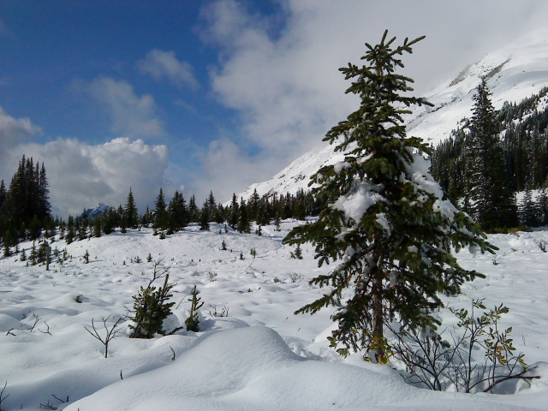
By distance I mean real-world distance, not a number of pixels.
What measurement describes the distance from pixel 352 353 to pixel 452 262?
72.6 inches

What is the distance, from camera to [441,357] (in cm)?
371

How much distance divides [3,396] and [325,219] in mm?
3657

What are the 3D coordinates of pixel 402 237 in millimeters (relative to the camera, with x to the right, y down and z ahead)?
(1599, 401, 3295)

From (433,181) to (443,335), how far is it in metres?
3.05

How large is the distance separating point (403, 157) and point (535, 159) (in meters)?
100

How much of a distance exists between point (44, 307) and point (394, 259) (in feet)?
22.7

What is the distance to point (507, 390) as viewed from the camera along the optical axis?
2535mm

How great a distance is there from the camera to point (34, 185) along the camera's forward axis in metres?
55.3

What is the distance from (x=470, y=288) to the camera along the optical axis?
7781mm

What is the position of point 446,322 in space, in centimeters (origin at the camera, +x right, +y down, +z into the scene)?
(336, 228, 514)

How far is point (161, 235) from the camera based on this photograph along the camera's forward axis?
3148cm

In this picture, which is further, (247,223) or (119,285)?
(247,223)

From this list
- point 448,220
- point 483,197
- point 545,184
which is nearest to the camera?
point 448,220

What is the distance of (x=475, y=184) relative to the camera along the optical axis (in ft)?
76.5

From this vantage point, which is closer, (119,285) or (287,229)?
(119,285)

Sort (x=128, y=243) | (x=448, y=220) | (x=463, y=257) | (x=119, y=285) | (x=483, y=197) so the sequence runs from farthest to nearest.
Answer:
(x=128, y=243) > (x=483, y=197) > (x=463, y=257) > (x=119, y=285) > (x=448, y=220)

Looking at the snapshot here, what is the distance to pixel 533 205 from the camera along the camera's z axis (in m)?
44.5

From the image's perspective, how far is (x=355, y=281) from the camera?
354 centimetres

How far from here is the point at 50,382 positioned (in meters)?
2.65

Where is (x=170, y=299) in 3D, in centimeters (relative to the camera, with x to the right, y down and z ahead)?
(-296, 269, 757)

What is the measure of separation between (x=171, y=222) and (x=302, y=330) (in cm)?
3268

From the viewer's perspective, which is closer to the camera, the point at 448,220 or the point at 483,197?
the point at 448,220
